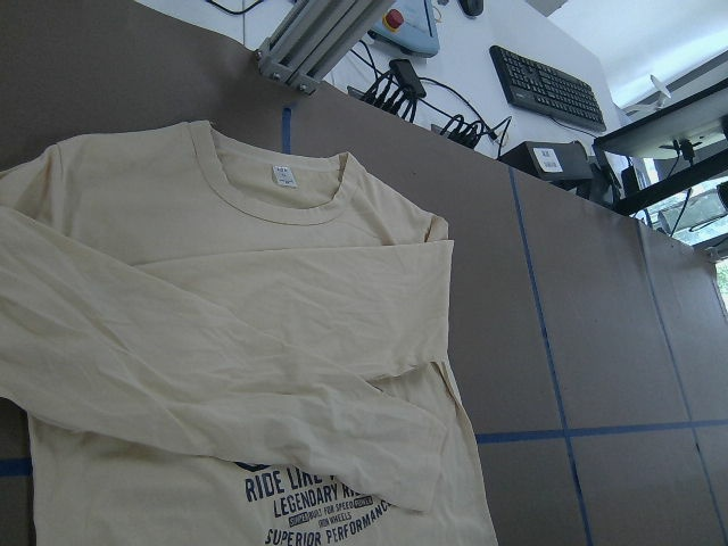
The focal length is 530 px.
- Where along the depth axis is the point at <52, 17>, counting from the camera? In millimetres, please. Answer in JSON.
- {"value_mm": 426}
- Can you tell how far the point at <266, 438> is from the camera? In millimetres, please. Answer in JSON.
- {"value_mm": 409}
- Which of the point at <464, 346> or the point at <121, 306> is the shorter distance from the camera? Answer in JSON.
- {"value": "point at <121, 306>"}
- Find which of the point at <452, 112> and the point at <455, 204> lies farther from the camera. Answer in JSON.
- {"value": "point at <452, 112>"}
